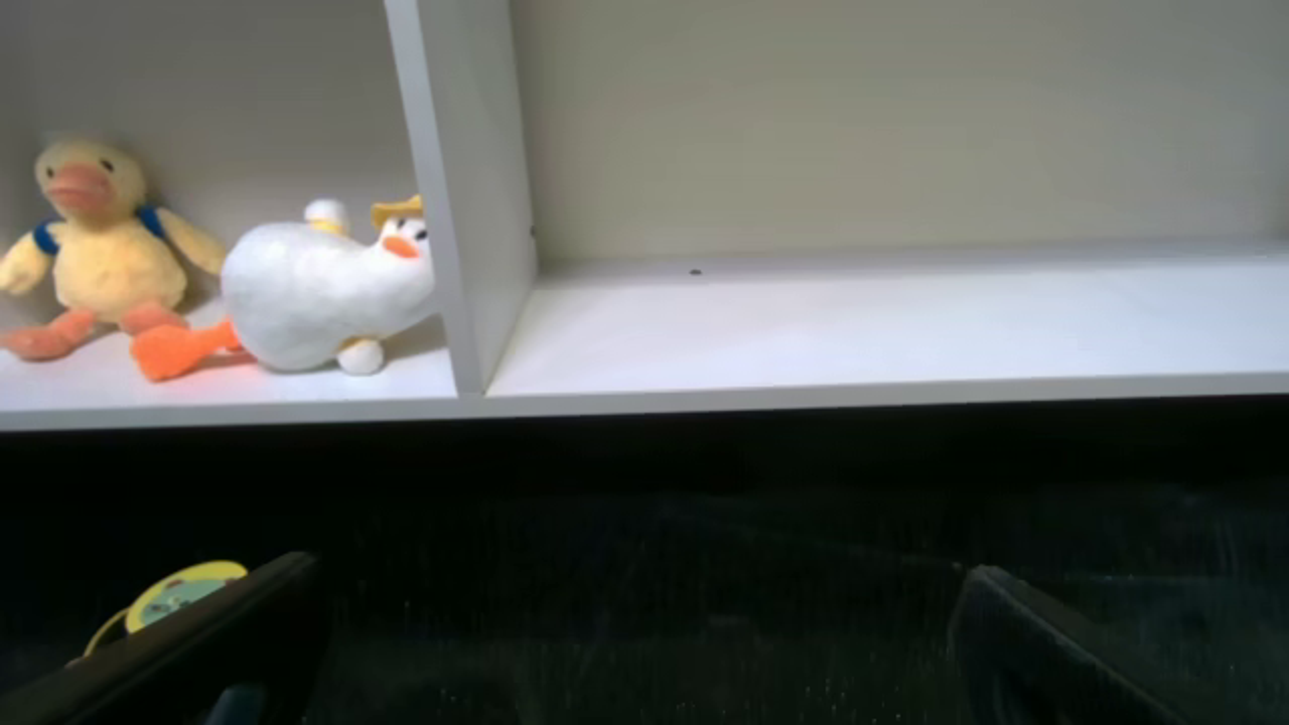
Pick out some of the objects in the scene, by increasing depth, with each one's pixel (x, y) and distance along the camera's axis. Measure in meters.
- white duck plush toy: [299, 297], 0.320 m
- yellow duck plush toy: [109, 254], 0.384 m

